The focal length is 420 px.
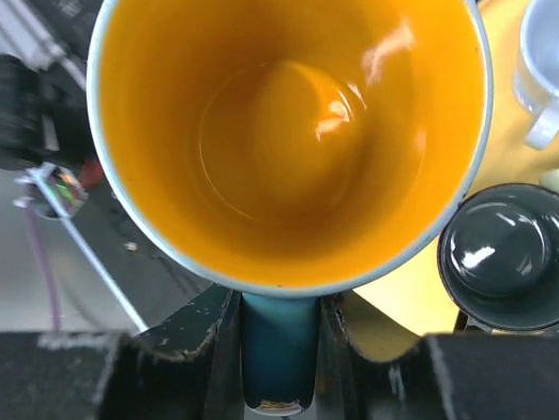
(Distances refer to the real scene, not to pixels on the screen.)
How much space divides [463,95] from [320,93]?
61 mm

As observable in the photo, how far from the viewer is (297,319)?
4.27 inches

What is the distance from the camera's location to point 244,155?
149 mm

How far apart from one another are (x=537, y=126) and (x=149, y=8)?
24.2cm

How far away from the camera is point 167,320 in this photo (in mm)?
88

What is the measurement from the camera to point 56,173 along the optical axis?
476mm

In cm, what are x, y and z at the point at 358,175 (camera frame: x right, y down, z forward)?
(2.6, -1.2, 13.9)

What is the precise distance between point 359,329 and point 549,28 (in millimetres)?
279

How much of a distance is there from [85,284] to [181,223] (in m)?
0.409

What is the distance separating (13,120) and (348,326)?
348 mm

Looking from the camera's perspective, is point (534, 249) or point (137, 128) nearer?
point (137, 128)

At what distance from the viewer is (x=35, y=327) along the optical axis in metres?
0.478

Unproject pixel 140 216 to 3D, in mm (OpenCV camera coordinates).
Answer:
(-29, 1, 87)

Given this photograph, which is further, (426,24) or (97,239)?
(97,239)

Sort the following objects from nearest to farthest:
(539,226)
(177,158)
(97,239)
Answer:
(177,158), (539,226), (97,239)

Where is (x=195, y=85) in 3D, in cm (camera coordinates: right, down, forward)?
(-2.6, -3.9, 13.2)

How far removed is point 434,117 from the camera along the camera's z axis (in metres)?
0.103

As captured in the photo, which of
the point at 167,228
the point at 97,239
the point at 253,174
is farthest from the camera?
the point at 97,239

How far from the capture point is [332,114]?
143mm

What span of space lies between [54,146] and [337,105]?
0.325m

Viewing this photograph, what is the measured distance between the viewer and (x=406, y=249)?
3.46 inches

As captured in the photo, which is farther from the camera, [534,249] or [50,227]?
[50,227]

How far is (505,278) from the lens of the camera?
0.319 m
